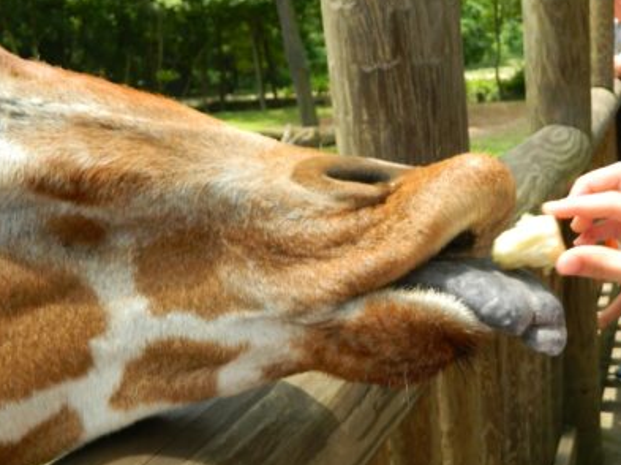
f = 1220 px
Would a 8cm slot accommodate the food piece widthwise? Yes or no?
Yes
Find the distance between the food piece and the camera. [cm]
84.4
